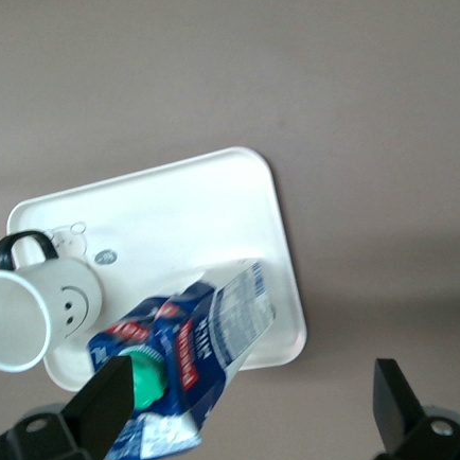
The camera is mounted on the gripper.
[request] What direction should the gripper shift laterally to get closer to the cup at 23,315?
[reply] Left.
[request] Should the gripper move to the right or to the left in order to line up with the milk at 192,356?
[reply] Left.
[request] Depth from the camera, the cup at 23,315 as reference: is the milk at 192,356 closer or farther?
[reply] Closer.
